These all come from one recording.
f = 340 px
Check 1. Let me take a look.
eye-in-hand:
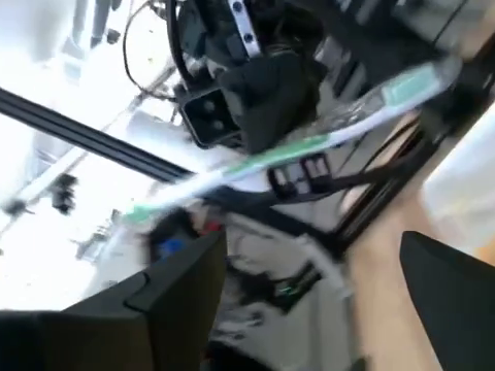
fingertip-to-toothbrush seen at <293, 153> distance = 3in
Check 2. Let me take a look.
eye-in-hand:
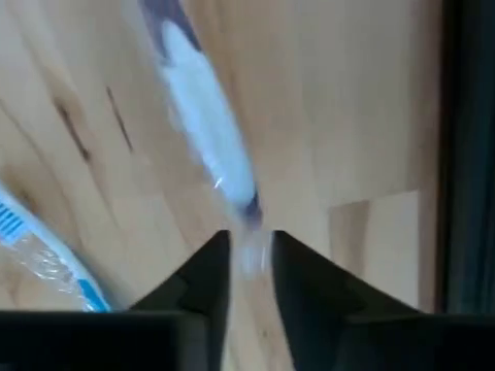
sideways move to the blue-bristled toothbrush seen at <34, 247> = left by 4in
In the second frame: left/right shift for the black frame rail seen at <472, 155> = right by 3in
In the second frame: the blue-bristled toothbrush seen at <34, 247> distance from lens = 6in
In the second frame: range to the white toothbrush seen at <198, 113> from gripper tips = 2in
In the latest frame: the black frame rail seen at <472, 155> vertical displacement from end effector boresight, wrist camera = up by 1in
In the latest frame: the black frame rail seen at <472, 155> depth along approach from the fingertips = 1in
